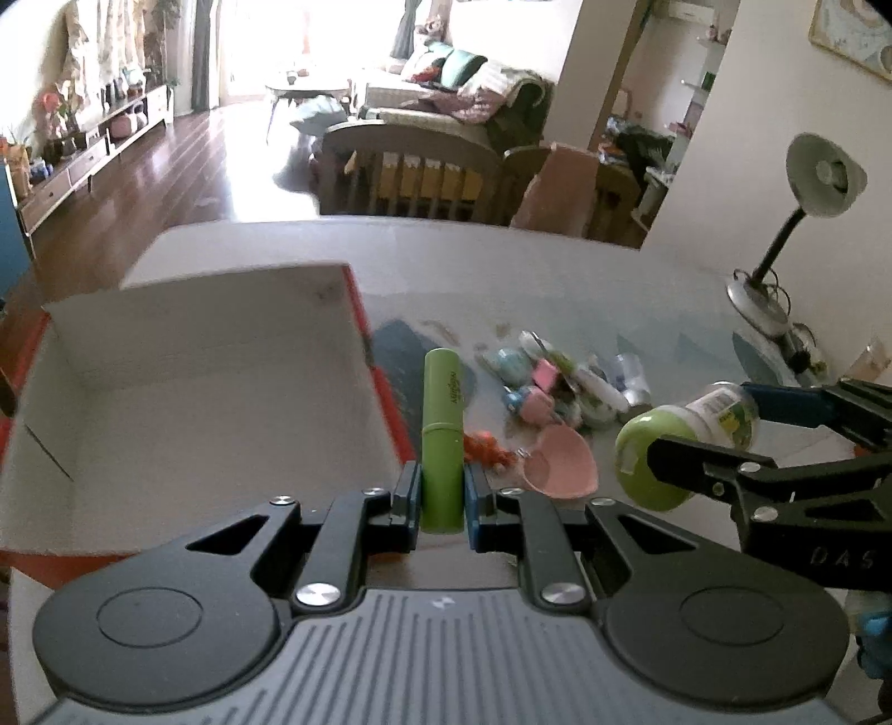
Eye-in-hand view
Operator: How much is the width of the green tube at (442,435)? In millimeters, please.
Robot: Looks like 16 millimeters.
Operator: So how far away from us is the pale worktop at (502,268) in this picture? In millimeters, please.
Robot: 563 millimeters from the camera.
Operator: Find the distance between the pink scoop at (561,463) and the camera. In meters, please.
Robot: The depth is 0.353 meters.
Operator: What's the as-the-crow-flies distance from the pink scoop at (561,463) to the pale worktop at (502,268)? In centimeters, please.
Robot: Close to 30.8 centimeters.
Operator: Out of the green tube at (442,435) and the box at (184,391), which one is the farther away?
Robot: the box
